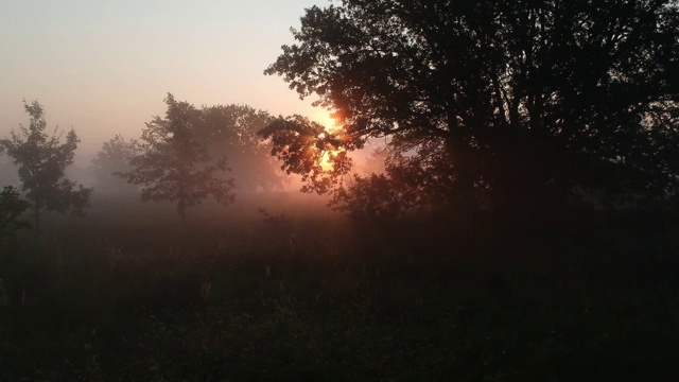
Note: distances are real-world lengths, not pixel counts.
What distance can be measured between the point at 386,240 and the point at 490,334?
20.6ft

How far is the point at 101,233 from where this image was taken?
2202 cm

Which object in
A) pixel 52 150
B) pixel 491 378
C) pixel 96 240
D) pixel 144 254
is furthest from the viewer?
pixel 52 150

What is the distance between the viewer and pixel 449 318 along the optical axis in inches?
341

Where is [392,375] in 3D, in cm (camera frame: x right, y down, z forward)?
(77, 270, 676)

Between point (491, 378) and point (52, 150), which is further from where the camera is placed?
point (52, 150)

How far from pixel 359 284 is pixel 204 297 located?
140 inches

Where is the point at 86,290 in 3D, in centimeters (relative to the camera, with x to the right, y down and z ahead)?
(-632, 248, 1153)

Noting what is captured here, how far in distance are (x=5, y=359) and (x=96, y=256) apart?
7756mm

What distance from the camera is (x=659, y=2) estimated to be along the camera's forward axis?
12906 mm

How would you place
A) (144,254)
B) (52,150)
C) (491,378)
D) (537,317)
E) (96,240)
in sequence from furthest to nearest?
(52,150)
(96,240)
(144,254)
(537,317)
(491,378)

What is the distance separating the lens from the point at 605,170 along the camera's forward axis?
1308 centimetres

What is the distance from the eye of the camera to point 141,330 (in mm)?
9391

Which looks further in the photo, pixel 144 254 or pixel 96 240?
pixel 96 240

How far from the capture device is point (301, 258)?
42.5 feet

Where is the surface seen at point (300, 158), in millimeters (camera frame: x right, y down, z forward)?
(-1256, -1049, 14961)

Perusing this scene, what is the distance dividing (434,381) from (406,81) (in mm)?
9824

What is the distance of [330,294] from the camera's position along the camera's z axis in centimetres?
1016

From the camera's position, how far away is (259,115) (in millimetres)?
50719

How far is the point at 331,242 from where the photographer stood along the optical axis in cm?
1478

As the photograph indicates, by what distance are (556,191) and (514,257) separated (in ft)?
11.8

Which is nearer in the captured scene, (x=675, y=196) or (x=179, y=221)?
(x=675, y=196)

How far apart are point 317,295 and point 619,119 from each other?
10674mm
